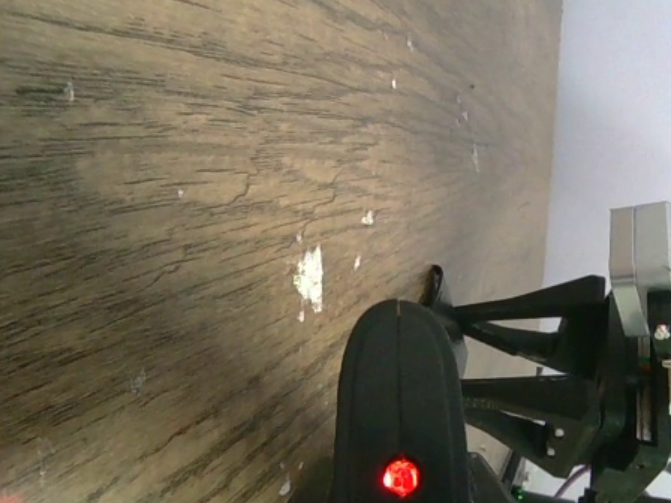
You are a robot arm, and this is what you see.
depth reading for the point at 125,237: 10.6 centimetres
the point at 547,53 z-depth: 59.4 centimetres
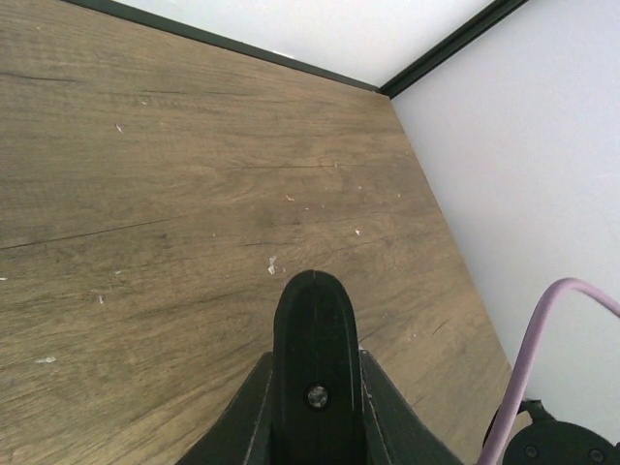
depth reading for the point at 151,76: 38.2 centimetres
the point at 19,170 z-depth: 26.5 centimetres
